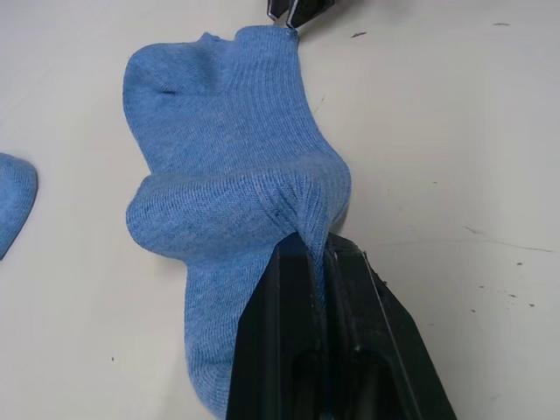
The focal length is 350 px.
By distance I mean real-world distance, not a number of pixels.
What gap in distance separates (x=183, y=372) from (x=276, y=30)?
155mm

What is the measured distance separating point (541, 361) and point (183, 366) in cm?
10.2

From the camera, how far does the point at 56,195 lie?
18.3 centimetres

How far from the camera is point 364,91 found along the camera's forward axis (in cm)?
14.9

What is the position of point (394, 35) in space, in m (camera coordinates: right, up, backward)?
(0.055, 0.082, -0.162)

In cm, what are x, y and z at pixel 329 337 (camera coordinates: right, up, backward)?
(1.0, -2.5, -6.7)

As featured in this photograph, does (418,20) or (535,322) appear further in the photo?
(418,20)

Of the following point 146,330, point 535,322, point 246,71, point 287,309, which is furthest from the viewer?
point 246,71

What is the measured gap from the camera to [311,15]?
0.173 m

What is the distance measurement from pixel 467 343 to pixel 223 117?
0.399 ft

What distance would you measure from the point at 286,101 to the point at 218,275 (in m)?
0.079

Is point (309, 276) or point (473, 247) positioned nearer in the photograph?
point (309, 276)

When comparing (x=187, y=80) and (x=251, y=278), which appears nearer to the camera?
(x=251, y=278)

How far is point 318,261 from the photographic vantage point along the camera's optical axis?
0.264 feet

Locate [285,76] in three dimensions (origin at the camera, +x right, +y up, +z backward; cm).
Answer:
(0.4, 5.8, -15.3)

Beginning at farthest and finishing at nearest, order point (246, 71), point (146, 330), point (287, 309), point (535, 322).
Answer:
1. point (246, 71)
2. point (146, 330)
3. point (535, 322)
4. point (287, 309)

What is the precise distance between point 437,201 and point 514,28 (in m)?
0.090

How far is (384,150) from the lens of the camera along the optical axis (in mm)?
130

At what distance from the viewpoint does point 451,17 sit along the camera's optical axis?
156mm

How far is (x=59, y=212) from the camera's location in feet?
0.577

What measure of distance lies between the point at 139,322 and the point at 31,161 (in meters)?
0.146

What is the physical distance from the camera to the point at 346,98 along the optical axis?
0.151 metres

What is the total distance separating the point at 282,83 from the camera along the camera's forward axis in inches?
5.95
